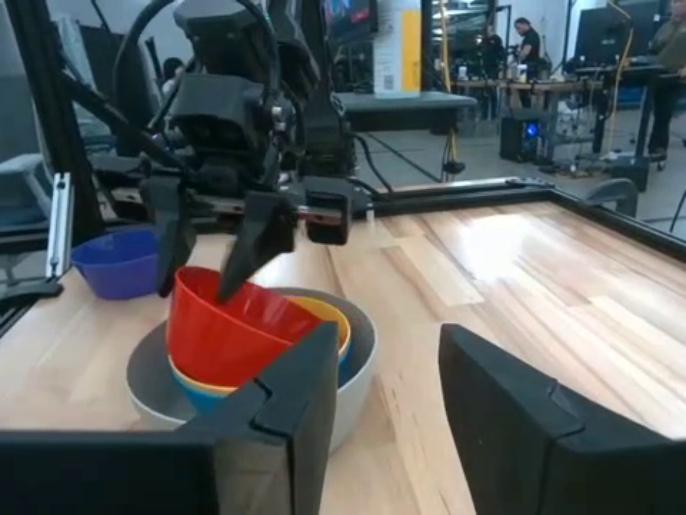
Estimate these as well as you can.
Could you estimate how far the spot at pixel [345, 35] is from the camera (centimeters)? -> 113.4
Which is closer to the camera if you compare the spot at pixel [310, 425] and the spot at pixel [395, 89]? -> spot at pixel [310, 425]
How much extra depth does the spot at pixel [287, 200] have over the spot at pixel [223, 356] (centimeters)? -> 6.9
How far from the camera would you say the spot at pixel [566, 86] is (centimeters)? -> 405.3
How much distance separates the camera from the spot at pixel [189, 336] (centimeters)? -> 25.3
